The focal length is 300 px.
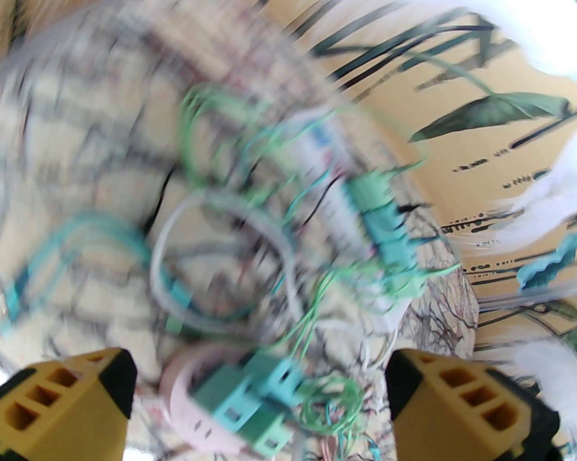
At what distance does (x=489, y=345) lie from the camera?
0.662m

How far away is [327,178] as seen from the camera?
0.326m

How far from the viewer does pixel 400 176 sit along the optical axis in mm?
509

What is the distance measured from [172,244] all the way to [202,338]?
0.083 m

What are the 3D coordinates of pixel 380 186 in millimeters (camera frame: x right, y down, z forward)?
(126, -38, 306)

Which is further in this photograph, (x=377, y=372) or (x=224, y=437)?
(x=377, y=372)

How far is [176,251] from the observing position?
0.788 feet

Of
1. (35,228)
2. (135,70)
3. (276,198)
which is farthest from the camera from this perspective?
(276,198)

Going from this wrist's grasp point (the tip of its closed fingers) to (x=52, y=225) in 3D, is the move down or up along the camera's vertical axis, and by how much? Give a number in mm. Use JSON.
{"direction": "up", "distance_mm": 43}

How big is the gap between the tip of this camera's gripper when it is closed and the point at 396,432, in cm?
6.1

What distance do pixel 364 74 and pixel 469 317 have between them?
27.67 inches

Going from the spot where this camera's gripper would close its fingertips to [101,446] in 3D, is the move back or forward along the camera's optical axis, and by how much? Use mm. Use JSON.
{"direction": "back", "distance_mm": 34}

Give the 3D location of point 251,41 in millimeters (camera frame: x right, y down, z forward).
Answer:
(-15, -243, 352)

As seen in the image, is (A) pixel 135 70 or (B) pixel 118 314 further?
(A) pixel 135 70

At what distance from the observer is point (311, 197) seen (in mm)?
347

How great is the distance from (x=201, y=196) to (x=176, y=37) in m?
0.192

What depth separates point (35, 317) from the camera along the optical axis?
160mm

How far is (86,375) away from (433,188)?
65.0cm

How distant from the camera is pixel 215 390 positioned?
0.580 feet

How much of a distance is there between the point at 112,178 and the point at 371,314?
0.338m

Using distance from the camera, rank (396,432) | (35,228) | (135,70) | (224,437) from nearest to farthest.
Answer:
(396,432) < (35,228) < (224,437) < (135,70)

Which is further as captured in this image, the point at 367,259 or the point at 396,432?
the point at 367,259

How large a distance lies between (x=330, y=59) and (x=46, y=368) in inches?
20.68

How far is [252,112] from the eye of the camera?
32.2cm

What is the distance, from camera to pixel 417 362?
75 mm

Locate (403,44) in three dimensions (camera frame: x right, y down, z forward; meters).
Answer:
(0.218, -0.274, 0.362)

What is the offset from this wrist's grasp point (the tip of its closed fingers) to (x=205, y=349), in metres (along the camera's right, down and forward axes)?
(-0.039, 0.053, 0.123)
